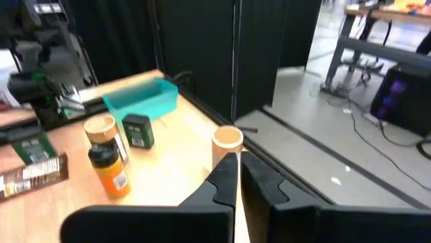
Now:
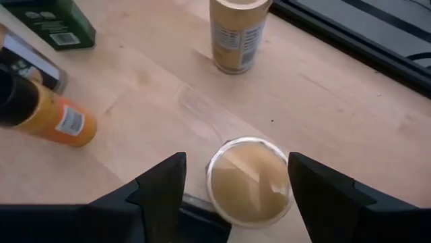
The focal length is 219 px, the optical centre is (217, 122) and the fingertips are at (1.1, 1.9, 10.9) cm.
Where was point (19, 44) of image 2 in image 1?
[119, 138]
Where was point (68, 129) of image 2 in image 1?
[117, 183]
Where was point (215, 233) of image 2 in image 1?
out of view
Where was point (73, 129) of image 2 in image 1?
[119, 185]
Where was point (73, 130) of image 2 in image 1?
[118, 185]
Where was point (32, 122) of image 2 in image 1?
[107, 171]
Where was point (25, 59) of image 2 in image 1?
[117, 145]
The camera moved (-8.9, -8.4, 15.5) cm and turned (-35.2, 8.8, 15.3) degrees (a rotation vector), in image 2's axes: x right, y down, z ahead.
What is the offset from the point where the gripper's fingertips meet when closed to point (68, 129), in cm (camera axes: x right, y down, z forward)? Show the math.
Match in image 1: (117, 183)
Lens distortion: small
Corrected for the turn = (117, 183) rotated by (35.2, -8.8, -15.3) degrees = (77, 77)
Shift in y = 77 - 129 = -52 px
Pixels from centre = 77 - 122 = -45 px
Depth = (focal length * move down - pixels from centre * move ahead) / shift = (219 * (-8.4) - (-45) * 15.5) / (-52) = (-1839.6 - (-697.5)) / (-52) = -1142.1 / (-52) = 22.0 cm
Right of the camera ~ -15.2 cm
Down from the camera ~ 0.8 cm
From the fingertips = (right, down, depth) - fingertips = (-15.2, 0.8, 22.0) - (1.1, 1.9, 10.9) = (-16.3, -1.1, 11.1) cm
Would the fingertips close on that exact spot? no
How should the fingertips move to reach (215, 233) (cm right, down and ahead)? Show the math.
Match in image 1: out of view, so can't triangulate
Depth by eye ~ 15.8 cm
Right of the camera = (x - centre x) * depth / focal length = (215 - 217) * 15.8 / 219 = -0.1 cm
Down from the camera = (y - centre y) * depth / focal length = (233 - 122) * 15.8 / 219 = 8.0 cm
From the fingertips = (right, down, depth) - fingertips = (-0.1, 8.0, 15.8) - (1.1, 1.9, 10.9) = (-1.2, 6.1, 4.9) cm
Would the fingertips close on that exact spot? no
